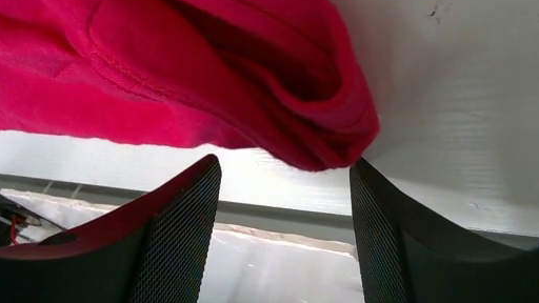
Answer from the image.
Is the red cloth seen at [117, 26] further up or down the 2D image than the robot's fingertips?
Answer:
In the 2D image, the red cloth seen at [117, 26] appears further up.
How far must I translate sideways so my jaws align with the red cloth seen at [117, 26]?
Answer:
Best guess: 3.3 cm left.
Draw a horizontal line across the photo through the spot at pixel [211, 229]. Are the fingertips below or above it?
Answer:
In the photo, the fingertips are above the spot at pixel [211, 229].
